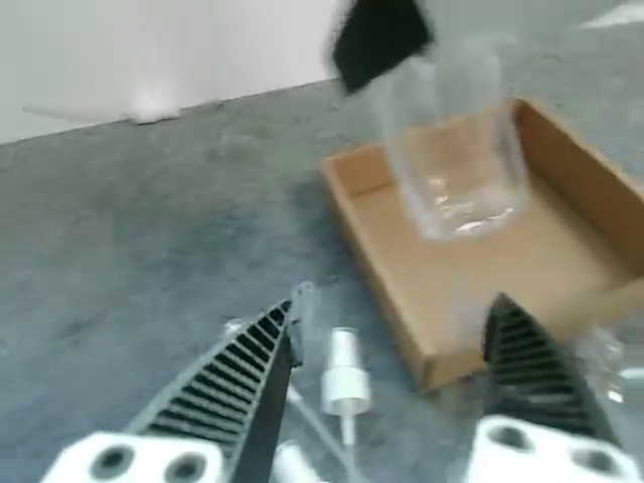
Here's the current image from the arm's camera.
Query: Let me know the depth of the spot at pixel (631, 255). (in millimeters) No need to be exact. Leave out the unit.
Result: 258
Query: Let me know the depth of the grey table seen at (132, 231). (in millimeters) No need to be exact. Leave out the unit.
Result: 332
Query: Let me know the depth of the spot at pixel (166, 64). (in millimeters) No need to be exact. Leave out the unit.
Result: 402
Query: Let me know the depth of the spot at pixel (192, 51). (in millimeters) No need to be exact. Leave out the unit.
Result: 399
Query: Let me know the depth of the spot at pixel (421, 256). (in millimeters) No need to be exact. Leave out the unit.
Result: 290
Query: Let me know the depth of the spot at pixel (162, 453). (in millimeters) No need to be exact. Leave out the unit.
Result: 75
